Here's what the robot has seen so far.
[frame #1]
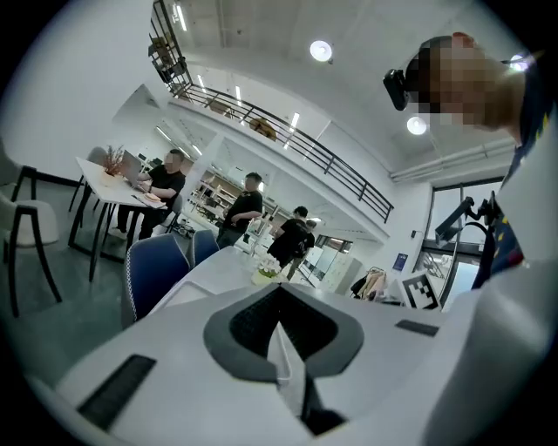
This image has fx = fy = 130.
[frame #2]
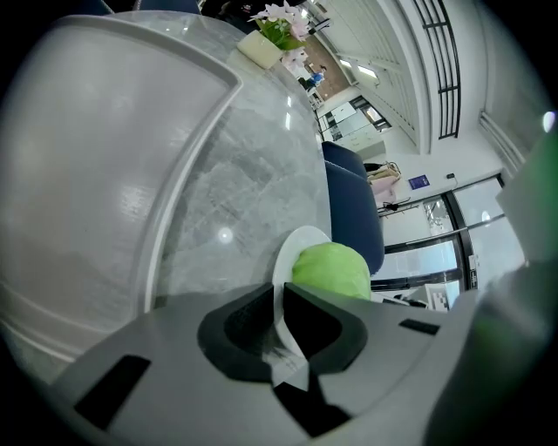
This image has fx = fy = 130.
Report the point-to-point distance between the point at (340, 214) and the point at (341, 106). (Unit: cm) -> 624
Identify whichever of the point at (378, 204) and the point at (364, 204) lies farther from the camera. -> point at (378, 204)
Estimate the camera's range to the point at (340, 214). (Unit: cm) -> 33
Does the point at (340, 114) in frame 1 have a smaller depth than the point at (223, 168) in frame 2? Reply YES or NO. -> NO.
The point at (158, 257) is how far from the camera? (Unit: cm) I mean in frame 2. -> 6
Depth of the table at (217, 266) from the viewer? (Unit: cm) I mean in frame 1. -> 70
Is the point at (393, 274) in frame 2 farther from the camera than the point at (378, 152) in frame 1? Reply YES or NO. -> NO.
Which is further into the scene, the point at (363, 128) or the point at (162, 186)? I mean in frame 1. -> point at (363, 128)
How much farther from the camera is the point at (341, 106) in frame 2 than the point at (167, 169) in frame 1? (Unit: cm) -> 272
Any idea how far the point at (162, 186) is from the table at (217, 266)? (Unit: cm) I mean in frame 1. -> 124
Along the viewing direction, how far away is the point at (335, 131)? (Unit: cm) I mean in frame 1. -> 341
